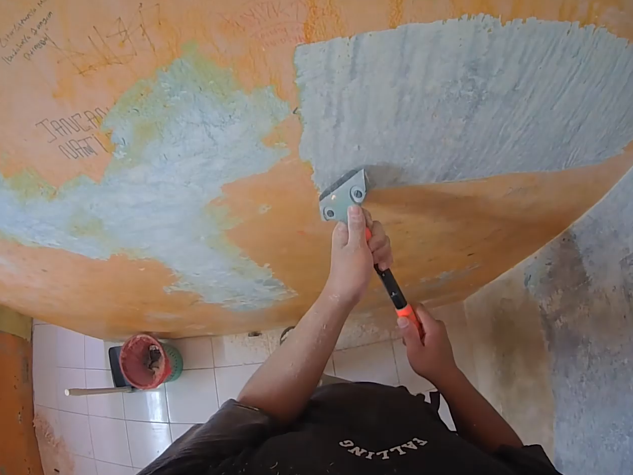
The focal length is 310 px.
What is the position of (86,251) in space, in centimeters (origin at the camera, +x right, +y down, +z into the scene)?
(-43.6, 2.8, 47.0)

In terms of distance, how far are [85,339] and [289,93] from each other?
2057 mm

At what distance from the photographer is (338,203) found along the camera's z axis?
0.41 m

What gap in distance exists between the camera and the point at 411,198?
47.4cm

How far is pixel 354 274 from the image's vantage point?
15.38 inches

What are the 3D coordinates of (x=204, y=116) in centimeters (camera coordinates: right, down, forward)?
(-10.5, -11.7, 26.7)

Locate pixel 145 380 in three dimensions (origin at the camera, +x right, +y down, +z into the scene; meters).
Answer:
(-0.857, 0.741, 1.287)

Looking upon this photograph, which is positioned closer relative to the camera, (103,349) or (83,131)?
(83,131)

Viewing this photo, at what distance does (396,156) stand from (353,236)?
0.383 feet

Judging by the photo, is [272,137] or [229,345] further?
[229,345]

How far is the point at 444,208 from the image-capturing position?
0.53m

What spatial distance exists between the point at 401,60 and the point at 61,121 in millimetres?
335

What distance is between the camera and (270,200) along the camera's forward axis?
42.5 cm

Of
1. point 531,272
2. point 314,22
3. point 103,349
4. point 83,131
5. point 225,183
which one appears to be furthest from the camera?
point 103,349

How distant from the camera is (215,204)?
1.337 feet

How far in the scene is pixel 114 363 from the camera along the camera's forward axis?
1.39 metres

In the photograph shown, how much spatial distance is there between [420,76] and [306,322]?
32.8cm

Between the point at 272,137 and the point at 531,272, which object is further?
the point at 531,272

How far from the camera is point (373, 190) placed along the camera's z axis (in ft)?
1.45

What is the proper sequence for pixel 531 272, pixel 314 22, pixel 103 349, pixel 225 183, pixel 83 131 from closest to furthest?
pixel 314 22 < pixel 83 131 < pixel 225 183 < pixel 531 272 < pixel 103 349

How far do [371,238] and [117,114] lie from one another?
33.7 centimetres

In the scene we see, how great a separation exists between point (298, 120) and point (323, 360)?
1.014ft

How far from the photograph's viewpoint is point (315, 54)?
0.23 m
